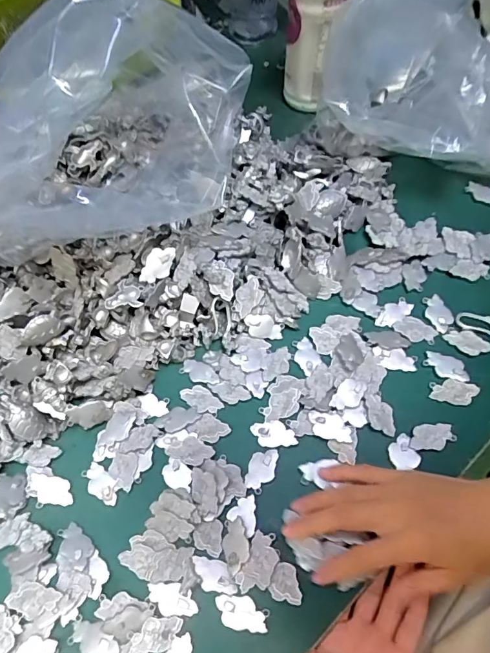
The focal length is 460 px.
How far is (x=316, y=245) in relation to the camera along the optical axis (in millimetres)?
462

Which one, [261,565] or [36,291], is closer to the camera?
[261,565]

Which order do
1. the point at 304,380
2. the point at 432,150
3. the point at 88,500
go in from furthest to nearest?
the point at 432,150, the point at 304,380, the point at 88,500

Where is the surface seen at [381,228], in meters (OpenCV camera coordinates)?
(0.137, -0.095, 0.491)

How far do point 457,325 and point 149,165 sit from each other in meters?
0.32

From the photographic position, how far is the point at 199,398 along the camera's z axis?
396 mm

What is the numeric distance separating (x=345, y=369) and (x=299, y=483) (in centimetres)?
10.8

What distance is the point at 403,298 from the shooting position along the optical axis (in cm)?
45.1

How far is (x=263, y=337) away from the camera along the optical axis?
1.409ft

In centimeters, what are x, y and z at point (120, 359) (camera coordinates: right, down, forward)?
(-11.2, 3.2, 40.1)

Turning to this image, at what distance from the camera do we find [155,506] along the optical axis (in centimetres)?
34.3

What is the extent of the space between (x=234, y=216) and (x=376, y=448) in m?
0.25

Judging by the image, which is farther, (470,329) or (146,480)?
(470,329)

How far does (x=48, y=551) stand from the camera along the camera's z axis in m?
0.32

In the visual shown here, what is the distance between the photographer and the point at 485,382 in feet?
1.32

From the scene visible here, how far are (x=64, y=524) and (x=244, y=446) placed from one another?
0.16 m

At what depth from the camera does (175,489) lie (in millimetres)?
349

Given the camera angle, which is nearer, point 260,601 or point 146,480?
point 260,601

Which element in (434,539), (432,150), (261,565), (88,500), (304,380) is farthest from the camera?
(432,150)

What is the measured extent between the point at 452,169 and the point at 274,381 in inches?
12.61

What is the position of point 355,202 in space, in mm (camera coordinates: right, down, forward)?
(113, -124, 503)

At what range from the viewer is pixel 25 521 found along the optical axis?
1.107ft

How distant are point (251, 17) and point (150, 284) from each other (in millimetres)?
499
